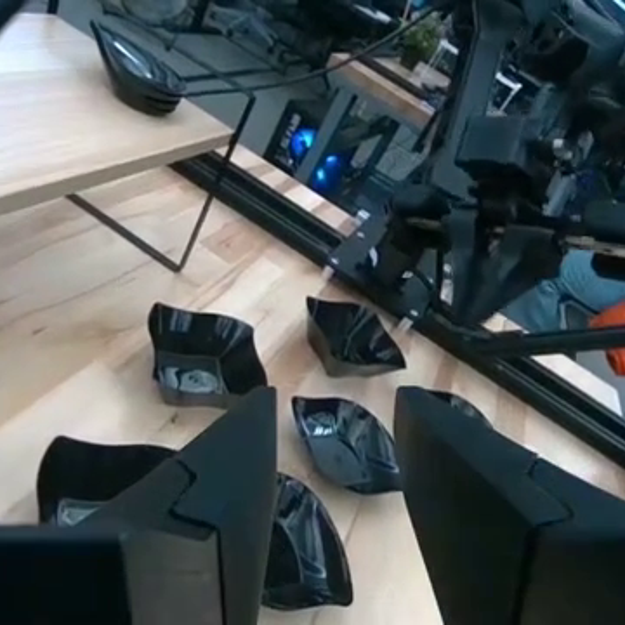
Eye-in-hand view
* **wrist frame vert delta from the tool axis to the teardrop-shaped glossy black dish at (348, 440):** 18.3 cm down
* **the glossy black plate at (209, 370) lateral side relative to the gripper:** left
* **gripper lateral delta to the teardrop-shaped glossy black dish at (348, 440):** 3.5 cm right
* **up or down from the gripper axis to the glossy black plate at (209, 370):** down
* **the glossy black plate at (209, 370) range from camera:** 45.0 cm
